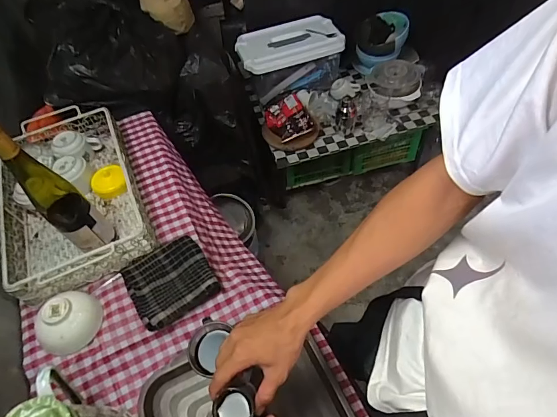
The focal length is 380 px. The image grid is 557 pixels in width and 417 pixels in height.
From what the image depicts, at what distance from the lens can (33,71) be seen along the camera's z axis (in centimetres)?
113.3

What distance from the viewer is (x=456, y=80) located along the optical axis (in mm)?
386

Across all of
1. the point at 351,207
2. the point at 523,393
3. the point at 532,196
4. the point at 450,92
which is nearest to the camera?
the point at 523,393

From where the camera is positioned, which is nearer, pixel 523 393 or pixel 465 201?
pixel 523 393

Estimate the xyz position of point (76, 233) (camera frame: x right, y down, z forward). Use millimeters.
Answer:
(-361, 44, 670)

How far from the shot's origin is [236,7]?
4.493 feet

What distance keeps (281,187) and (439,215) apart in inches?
45.67

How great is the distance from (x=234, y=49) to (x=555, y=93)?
1240 millimetres

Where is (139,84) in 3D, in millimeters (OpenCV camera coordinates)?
(-343, -304, 925)

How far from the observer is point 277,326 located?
43.8 cm

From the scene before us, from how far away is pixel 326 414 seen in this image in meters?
0.60

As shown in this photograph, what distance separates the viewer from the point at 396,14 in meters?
1.42

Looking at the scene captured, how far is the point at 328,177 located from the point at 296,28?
58.3 cm

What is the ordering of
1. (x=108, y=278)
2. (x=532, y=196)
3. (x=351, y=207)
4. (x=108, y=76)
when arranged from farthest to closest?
(x=351, y=207), (x=108, y=76), (x=108, y=278), (x=532, y=196)

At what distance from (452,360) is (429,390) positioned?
0.145 feet

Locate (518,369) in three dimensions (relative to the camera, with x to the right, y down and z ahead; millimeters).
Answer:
(188, 126, 304)

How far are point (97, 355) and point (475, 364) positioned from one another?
1.898 ft

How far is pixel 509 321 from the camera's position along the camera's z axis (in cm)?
33.6

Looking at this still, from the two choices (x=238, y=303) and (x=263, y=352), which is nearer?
(x=263, y=352)

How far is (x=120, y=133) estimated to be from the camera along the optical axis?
903mm

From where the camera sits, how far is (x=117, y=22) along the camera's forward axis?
37.10 inches

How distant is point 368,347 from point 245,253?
0.41m

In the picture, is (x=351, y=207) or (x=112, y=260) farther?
(x=351, y=207)
